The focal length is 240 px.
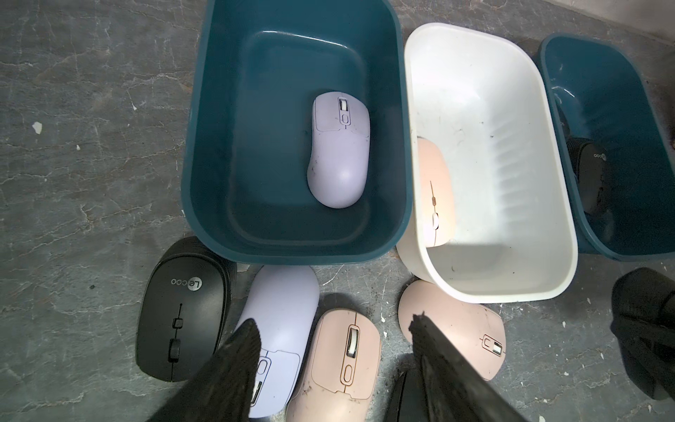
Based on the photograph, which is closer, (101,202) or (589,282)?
(101,202)

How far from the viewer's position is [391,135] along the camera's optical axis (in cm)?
21.5

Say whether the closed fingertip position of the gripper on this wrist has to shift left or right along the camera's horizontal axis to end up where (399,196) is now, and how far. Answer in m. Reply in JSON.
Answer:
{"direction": "right", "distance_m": 0.051}

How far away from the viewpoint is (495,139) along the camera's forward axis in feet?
0.954

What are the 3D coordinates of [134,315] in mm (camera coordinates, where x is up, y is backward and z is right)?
(-84, -186, -159)

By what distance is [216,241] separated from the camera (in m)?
0.150

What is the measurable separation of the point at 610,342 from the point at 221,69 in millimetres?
503

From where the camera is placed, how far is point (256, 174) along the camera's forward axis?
0.738 feet

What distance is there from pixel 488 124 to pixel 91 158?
0.416 metres

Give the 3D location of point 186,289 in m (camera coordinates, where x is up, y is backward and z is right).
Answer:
(-0.060, -0.171, -0.109)

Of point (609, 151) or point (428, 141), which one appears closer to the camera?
point (428, 141)

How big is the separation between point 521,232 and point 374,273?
168mm

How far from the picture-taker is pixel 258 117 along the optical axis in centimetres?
23.7

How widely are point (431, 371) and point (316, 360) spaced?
129 millimetres

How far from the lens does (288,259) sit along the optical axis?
156mm

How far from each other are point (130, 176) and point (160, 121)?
2.11 inches

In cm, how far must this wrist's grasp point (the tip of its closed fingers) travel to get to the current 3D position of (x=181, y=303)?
13.5

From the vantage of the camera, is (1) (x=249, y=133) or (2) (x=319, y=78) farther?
(2) (x=319, y=78)

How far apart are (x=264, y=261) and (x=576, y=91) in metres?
0.486

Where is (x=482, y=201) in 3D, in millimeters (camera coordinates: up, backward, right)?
(0, -277, 170)

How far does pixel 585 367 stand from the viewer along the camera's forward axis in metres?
0.265

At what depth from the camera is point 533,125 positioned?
25.0 cm

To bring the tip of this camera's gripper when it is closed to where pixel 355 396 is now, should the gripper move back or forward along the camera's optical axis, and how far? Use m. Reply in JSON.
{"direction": "forward", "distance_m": 0.081}

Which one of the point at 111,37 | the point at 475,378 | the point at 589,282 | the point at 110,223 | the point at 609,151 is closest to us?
the point at 475,378

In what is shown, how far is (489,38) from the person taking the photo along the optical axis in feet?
0.815

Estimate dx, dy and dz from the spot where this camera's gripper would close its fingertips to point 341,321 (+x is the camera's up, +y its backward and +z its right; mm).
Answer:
(-43, -101, 4)

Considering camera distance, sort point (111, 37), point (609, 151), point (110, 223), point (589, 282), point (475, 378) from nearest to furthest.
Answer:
1. point (475, 378)
2. point (110, 223)
3. point (111, 37)
4. point (589, 282)
5. point (609, 151)
